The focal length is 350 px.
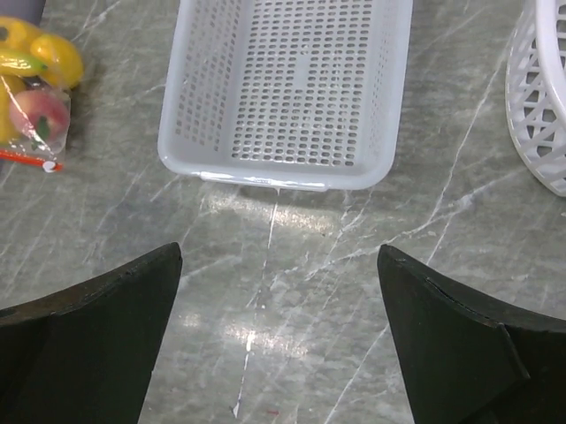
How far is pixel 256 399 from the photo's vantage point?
44.3 cm

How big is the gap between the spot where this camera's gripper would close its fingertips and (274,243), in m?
0.314

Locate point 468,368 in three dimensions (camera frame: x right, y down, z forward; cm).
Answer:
(3.9, 3.4, 7.4)

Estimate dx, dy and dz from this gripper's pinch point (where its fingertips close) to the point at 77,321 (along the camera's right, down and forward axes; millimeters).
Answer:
(-44, 7, -70)

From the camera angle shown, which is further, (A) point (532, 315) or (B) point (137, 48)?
(B) point (137, 48)

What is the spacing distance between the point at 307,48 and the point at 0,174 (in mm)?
564

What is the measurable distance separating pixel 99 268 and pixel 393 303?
518 millimetres

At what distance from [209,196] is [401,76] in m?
0.295

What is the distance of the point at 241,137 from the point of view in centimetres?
49.1

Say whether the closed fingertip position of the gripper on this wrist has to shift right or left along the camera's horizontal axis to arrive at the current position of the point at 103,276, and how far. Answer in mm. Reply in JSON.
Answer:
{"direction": "left", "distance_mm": 52}

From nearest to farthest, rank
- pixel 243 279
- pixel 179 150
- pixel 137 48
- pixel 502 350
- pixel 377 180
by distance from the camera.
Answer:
pixel 502 350 → pixel 377 180 → pixel 179 150 → pixel 243 279 → pixel 137 48

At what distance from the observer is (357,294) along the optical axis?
42.8cm

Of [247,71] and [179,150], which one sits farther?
[247,71]

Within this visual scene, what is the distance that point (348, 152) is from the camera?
0.448 m

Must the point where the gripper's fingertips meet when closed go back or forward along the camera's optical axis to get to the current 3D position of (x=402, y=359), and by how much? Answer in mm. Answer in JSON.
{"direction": "back", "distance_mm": 29}

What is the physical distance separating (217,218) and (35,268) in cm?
32.6

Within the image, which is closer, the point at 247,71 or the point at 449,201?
the point at 449,201

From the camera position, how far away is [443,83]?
434mm

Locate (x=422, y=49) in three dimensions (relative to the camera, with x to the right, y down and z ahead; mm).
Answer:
(171, -208, 446)

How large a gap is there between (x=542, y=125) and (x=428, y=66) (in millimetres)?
151

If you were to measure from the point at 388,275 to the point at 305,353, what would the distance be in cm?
34.0

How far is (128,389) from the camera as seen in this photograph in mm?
104

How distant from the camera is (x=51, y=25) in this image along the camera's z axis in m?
0.612

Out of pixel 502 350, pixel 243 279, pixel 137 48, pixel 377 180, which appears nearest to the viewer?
pixel 502 350

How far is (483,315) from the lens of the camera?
0.075 metres

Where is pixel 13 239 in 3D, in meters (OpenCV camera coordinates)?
(-0.461, 0.049, 0.573)

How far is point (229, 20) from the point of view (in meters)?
0.484
